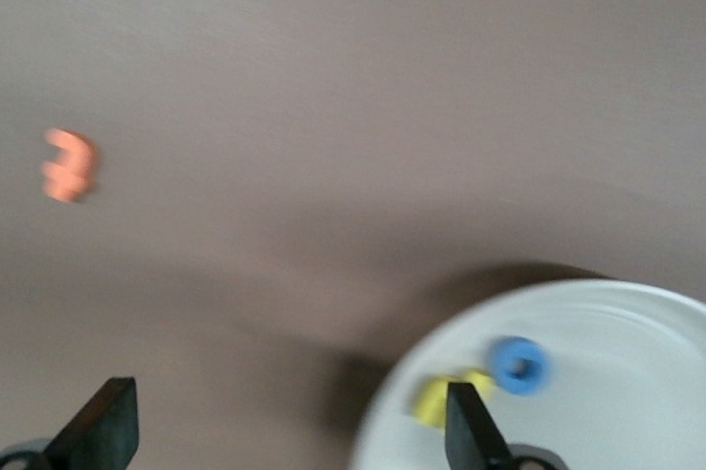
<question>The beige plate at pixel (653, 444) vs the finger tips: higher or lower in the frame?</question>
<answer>In the frame, the beige plate at pixel (653, 444) appears lower than the finger tips.</answer>
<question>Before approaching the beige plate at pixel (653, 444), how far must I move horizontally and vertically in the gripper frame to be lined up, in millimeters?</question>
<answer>To center the beige plate at pixel (653, 444) on the tool axis, the gripper moves 162 millimeters right and 62 millimeters down.</answer>
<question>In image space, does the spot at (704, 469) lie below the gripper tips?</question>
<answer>Yes.</answer>
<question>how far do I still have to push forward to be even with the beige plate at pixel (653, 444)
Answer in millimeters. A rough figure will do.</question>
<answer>The approach depth from the fingertips to the beige plate at pixel (653, 444) is about 70 millimeters.</answer>
